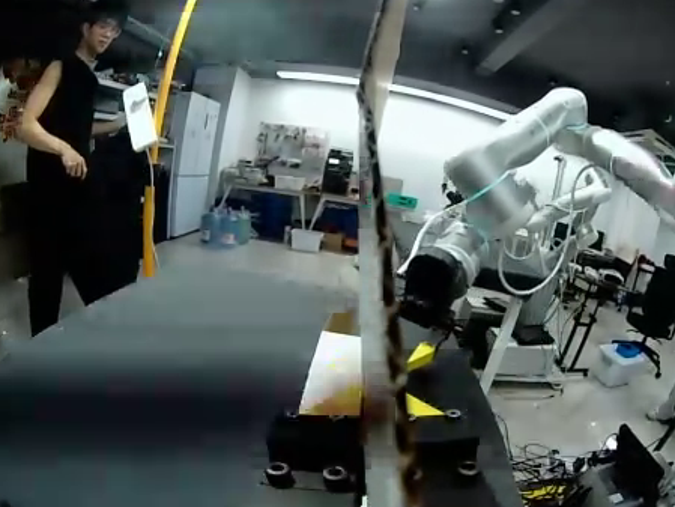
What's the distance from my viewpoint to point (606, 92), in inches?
116.1
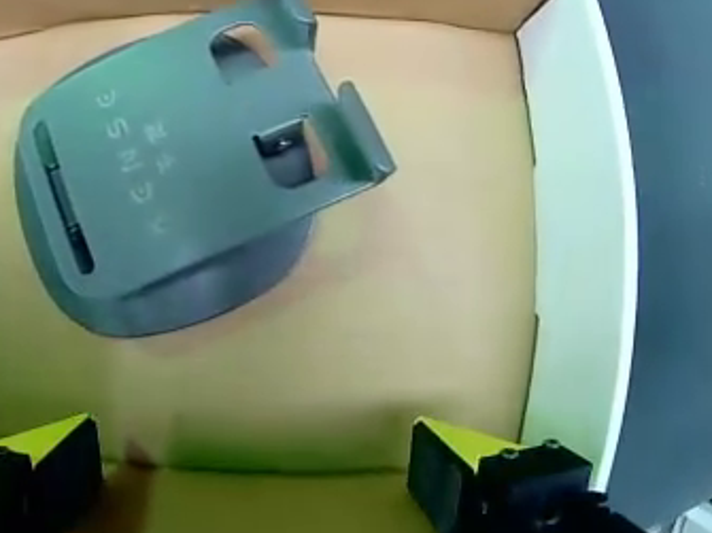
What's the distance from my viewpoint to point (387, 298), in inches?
4.6
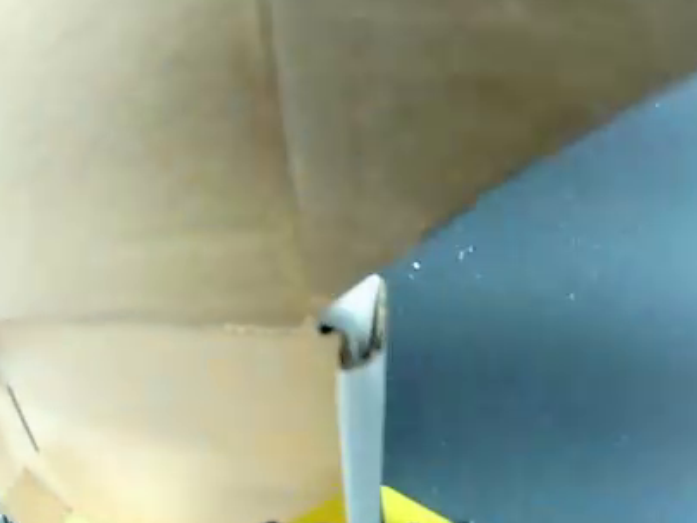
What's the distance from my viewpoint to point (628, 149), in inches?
4.9
